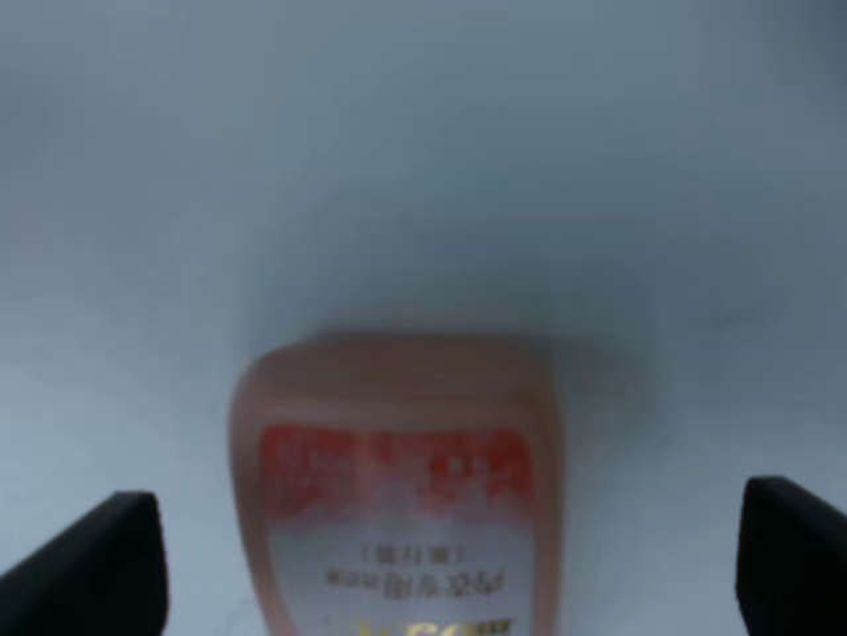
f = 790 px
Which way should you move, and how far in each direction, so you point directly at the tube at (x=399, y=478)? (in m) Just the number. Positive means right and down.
(-0.008, -0.008)

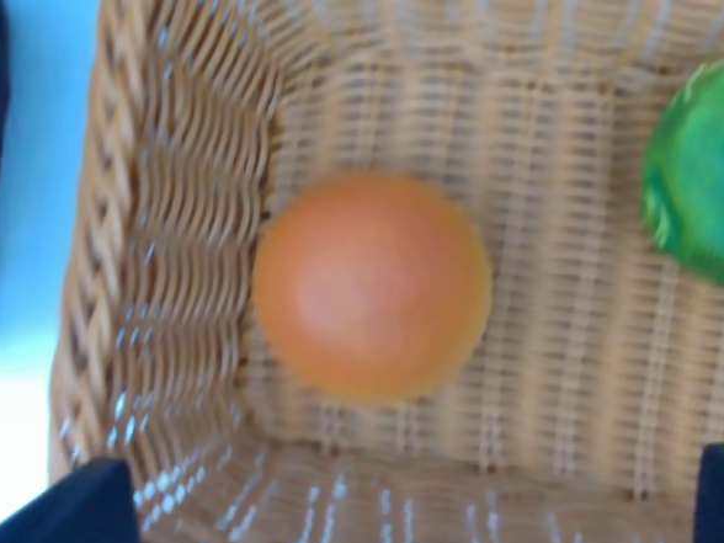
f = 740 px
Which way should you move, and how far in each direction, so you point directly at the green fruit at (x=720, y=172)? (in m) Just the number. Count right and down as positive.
(0.078, -0.032)

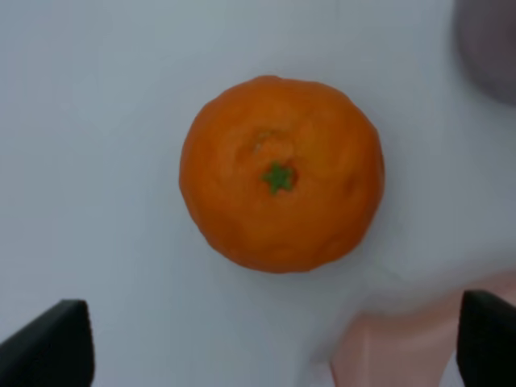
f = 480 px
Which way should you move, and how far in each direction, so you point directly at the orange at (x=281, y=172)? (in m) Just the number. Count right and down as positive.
(0.003, -0.025)

